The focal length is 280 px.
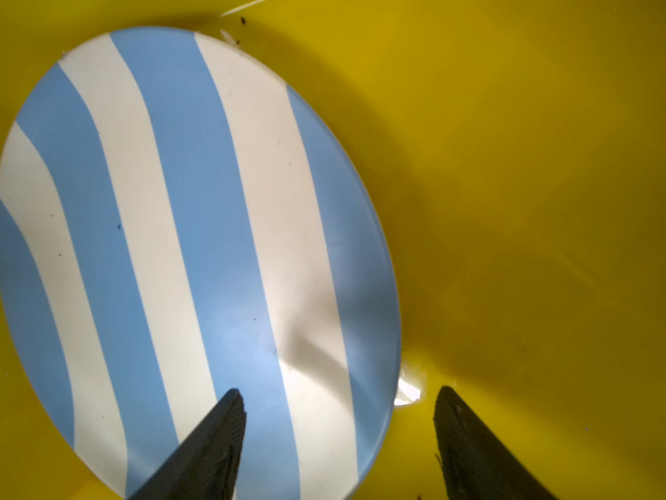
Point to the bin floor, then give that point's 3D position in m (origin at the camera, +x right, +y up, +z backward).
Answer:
(561, 217), at (0.072, 0.010, -0.086)

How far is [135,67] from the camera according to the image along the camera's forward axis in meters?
0.102

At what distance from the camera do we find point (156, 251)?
0.119 metres

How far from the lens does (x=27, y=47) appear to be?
0.107 meters

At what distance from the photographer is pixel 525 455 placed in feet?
0.337

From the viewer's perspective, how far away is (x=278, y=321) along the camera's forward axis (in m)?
0.108

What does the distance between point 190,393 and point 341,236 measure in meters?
0.098

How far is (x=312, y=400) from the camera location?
0.110 m

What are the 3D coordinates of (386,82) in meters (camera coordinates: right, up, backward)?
(0.018, 0.053, -0.092)

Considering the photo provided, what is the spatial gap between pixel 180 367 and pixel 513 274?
0.454 ft

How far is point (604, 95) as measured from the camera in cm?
7.7

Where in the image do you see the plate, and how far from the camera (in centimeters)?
(193, 242), 11.3 centimeters

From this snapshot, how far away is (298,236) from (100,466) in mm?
167

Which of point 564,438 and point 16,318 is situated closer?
point 564,438

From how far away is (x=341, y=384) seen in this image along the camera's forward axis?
10.5 centimetres

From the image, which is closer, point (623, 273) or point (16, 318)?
point (623, 273)

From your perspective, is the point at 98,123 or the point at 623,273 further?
the point at 98,123

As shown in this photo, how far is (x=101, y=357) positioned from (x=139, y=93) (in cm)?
11.7

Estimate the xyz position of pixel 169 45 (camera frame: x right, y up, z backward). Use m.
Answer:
(-0.056, 0.066, -0.096)
